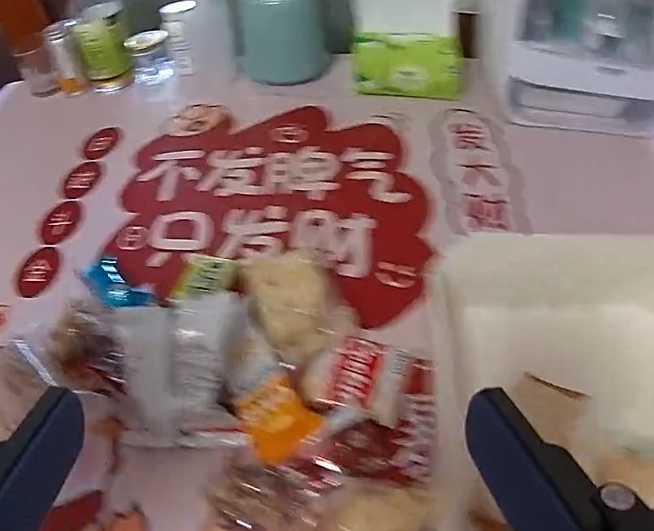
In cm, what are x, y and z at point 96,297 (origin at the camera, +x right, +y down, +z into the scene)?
(-19.7, 2.9, 39.3)

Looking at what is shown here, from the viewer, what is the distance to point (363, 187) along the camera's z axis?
1.616 ft

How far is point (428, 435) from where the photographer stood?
0.34 m

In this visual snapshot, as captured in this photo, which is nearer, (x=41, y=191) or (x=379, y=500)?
(x=379, y=500)

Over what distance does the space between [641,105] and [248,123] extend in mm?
493

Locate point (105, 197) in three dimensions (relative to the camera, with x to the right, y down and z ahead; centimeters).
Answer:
(-24.0, -7.3, 49.7)

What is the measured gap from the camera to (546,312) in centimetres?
38.9

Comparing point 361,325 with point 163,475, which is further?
point 361,325

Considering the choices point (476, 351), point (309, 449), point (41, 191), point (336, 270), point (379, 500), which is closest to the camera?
point (379, 500)

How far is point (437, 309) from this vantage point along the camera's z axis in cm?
30.4

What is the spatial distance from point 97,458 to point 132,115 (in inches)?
17.42

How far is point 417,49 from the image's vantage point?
54.8cm

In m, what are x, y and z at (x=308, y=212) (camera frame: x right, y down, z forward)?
(-0.018, -0.051, 0.474)

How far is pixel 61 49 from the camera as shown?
580mm

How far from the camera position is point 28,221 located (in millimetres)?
481

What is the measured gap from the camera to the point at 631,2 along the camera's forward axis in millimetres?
415

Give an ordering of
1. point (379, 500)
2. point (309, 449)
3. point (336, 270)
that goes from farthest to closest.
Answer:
point (336, 270), point (309, 449), point (379, 500)

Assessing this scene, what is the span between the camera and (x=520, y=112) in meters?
0.54

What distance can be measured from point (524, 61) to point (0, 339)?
597 millimetres

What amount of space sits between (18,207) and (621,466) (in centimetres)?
63.7

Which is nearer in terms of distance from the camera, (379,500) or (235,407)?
(379,500)

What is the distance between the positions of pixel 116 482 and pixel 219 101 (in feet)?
1.53

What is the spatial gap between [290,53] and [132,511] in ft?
1.73
